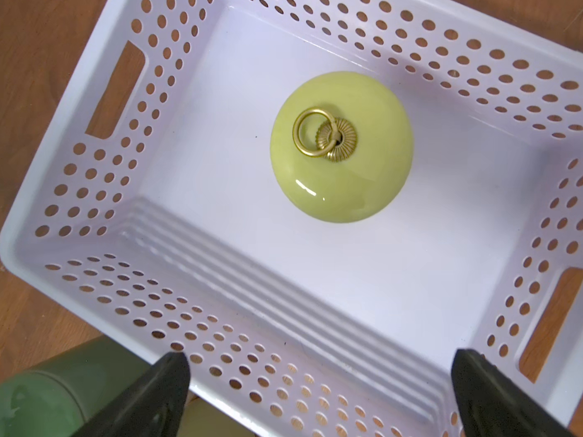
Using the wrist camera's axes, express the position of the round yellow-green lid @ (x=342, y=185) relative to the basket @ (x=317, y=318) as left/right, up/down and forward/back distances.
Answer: 15 millimetres to the right, 97 millimetres up, 85 millimetres back.
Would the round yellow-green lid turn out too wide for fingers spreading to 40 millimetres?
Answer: Yep.
